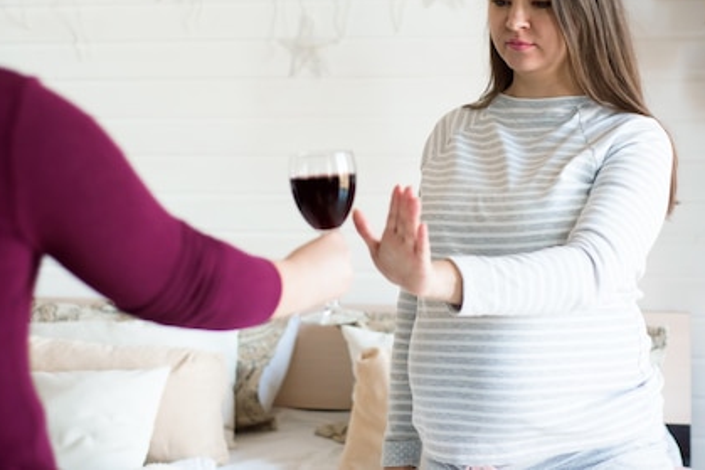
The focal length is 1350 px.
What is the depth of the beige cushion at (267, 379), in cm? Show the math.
Edge pixels: (269, 322), (261, 426)
Actual span ≈ 28.9 cm
Apparent span = √((269 - 261)² + (426 - 322)²) = 104 px
Distance = focal length · actual span / apparent span = 1350 · 28.9 / 104 = 375.1 cm
